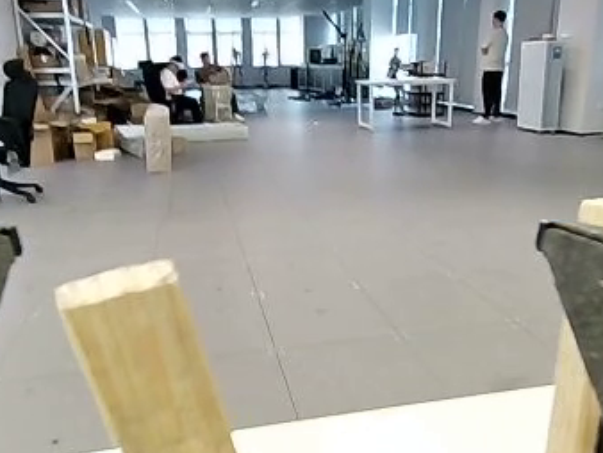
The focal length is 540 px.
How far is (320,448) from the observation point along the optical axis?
391 mm

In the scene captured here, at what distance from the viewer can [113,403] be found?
4.46 inches

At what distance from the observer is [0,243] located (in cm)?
9.3

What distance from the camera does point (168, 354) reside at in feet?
0.370

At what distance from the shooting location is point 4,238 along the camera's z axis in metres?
0.094

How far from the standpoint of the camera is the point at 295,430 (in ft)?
1.350

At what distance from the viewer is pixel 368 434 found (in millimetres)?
405

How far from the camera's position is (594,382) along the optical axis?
79 millimetres

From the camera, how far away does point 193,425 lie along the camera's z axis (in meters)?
0.116
